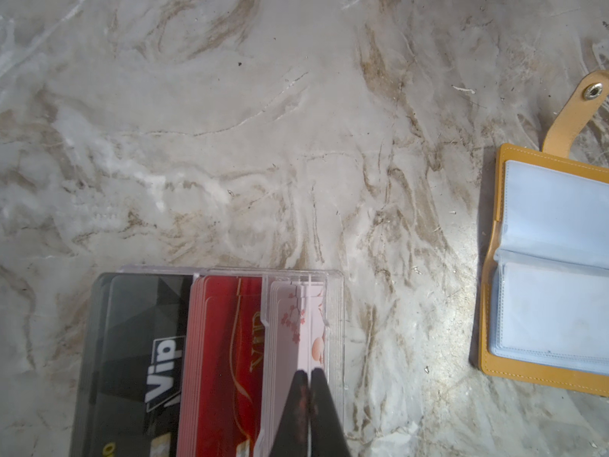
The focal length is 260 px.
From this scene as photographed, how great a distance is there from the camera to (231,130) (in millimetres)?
200

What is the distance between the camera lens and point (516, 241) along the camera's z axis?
0.181 m

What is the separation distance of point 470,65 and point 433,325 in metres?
0.198

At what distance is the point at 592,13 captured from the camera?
22.7 cm

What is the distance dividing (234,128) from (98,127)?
9.9 cm

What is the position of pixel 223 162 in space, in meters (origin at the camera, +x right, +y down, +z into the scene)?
(-0.060, -0.045, 0.195)

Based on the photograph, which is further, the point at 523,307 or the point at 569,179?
the point at 569,179

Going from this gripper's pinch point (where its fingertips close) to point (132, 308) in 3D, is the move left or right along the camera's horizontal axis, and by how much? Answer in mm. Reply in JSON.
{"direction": "left", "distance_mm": 77}

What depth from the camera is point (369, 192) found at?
0.195 metres

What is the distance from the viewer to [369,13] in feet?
0.722

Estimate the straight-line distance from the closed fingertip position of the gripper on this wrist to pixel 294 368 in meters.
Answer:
0.042

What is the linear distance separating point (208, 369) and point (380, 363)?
4.57 inches

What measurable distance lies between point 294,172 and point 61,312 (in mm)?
183

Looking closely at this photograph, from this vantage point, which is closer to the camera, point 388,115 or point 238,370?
point 238,370

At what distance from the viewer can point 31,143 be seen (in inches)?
7.60

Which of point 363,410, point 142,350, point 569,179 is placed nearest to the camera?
point 142,350

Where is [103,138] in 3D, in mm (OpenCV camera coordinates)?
(-148, -61, 195)

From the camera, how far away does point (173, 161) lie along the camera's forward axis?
194mm

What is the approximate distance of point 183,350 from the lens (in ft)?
0.413

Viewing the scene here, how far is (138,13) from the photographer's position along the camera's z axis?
0.213 m

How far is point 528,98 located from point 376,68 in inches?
4.98

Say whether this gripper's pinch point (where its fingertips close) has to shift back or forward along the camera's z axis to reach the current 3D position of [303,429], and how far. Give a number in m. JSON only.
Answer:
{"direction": "back", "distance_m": 0.026}

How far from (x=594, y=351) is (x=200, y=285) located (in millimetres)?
261

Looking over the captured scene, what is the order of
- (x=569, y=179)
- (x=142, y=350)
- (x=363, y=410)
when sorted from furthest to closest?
(x=569, y=179) > (x=363, y=410) > (x=142, y=350)

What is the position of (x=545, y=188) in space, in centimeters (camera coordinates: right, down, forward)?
(17.9, -2.7, 19.0)

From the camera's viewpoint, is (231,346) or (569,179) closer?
(231,346)

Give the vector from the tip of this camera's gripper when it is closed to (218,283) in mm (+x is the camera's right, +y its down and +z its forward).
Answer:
(-42, -30, 34)
